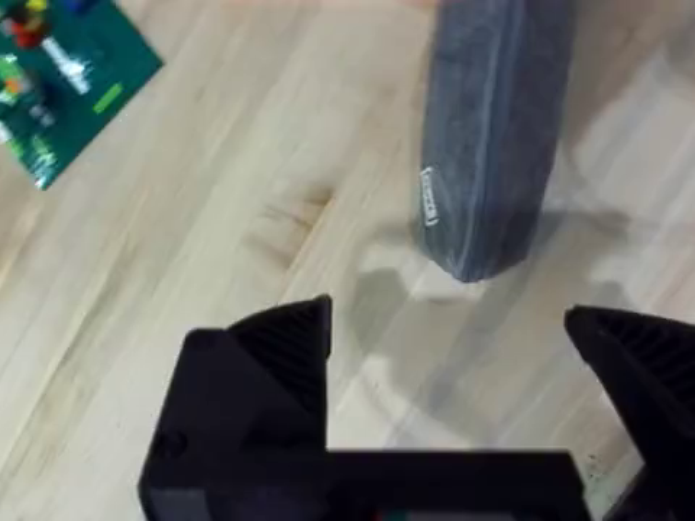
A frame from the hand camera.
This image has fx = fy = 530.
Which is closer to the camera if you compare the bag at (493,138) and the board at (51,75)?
the bag

